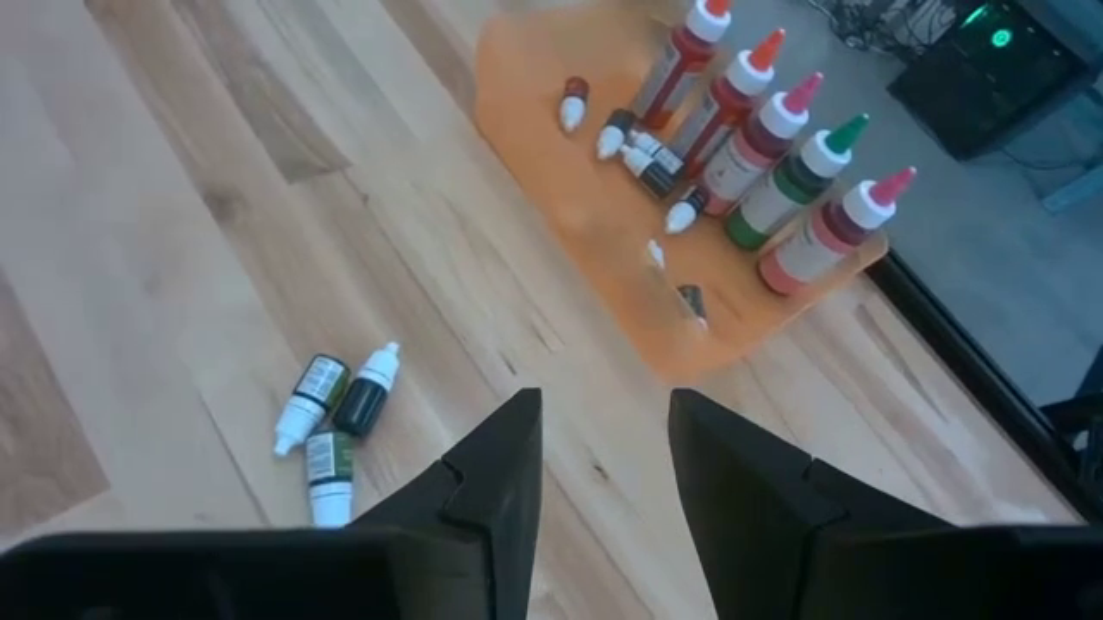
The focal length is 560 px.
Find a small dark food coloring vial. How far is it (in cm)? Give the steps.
Position in the image: (366, 396)
Endpoints: (348, 432), (392, 343)
Span in the image = √((392 − 348)² + (432 − 343)²) = 99 px
Real span ≈ 4.9 cm
Depth = focal length × real span / span in the image = 560 × 4.9 / 99 = 27.7 cm
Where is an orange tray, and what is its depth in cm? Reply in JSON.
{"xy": [592, 42], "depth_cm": 41.5}
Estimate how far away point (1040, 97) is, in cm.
206.5
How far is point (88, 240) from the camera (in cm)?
27.2
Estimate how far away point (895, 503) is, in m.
0.063
